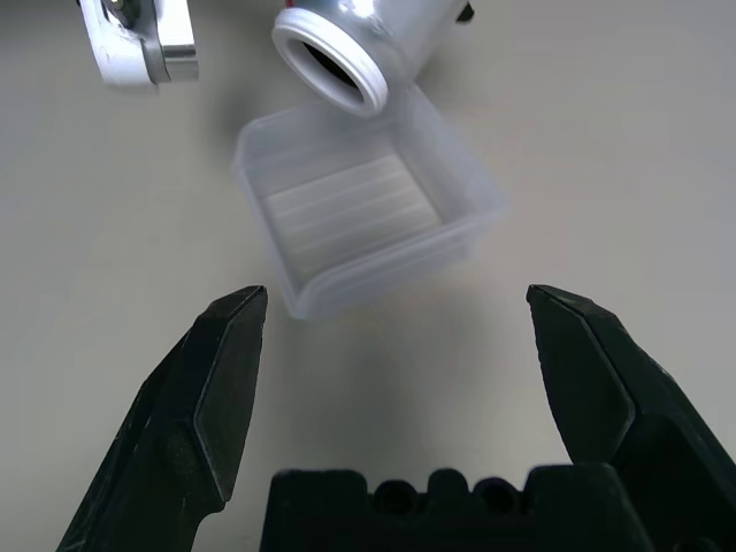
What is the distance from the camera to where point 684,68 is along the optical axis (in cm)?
30.5

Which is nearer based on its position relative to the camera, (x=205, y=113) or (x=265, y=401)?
(x=265, y=401)

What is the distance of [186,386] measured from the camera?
8.0 cm

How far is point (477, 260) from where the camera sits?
232 millimetres

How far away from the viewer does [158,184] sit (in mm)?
262

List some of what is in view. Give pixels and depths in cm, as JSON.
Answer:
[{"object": "bottle", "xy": [380, 39], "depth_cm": 15.4}, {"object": "box", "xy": [351, 220], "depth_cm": 24.5}]

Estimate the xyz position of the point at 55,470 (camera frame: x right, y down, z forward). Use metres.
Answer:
(-0.125, 0.079, 0.184)

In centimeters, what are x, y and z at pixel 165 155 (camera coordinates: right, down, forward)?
(-11.9, -7.4, 27.5)

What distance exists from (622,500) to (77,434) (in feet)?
0.68

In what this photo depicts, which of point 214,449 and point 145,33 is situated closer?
point 214,449

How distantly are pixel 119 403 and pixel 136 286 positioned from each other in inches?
2.30

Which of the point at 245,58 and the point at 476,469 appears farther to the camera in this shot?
the point at 245,58

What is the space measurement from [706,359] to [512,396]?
0.09 m

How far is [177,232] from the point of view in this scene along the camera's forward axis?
0.24 m

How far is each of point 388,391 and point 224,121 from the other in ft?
0.66

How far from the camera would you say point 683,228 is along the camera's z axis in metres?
0.24

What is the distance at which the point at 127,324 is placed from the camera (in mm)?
217

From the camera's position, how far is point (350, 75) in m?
0.16
